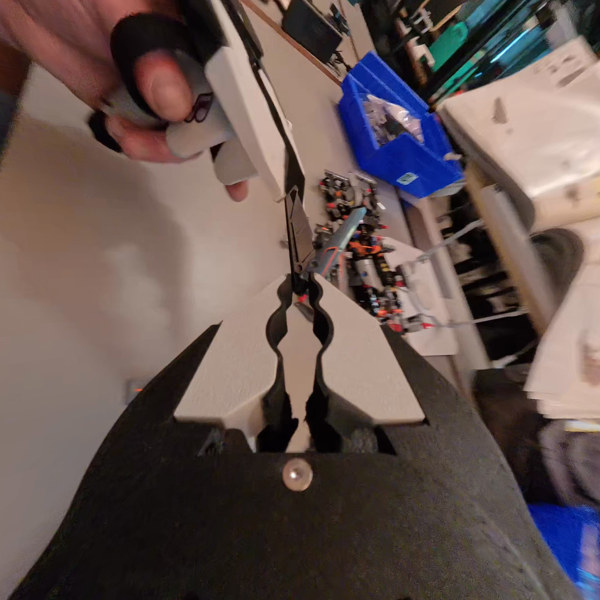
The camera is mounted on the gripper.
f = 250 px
> Of the point at 337,267 and the point at 174,29, which one is farther from the camera?
the point at 337,267
> What's the camera's distance to the point at 553,80 in millimeters?
358 mm
> The point at 109,20 is how far from the point at 337,156 in millimeters?
436 mm
> What's the range from the camera to the point at 39,530 in millimeters?
134 mm
> From where this photo was taken, how far away is the point at 109,20 in millimeters?
116 mm
> i need the depth for the point at 337,156
Report lengths in millimeters.
491 mm
> Estimate the distance from the camera to the point at 394,244. Report lengths in millimeters.
497 mm
